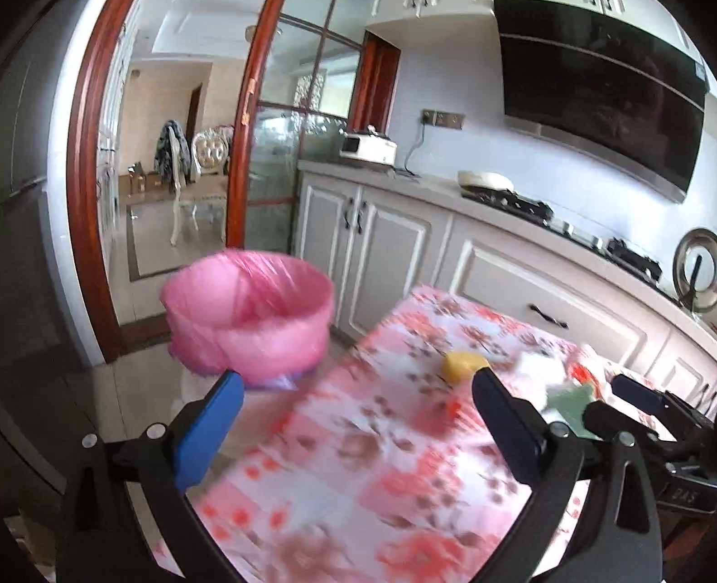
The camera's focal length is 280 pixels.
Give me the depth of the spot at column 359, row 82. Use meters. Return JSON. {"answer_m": 1.278}
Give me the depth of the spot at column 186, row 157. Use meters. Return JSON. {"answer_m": 1.899}
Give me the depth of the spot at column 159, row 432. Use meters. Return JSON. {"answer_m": 0.060}
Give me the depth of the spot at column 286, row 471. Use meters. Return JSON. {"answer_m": 0.213}
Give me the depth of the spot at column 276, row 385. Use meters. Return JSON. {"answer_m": 0.298}
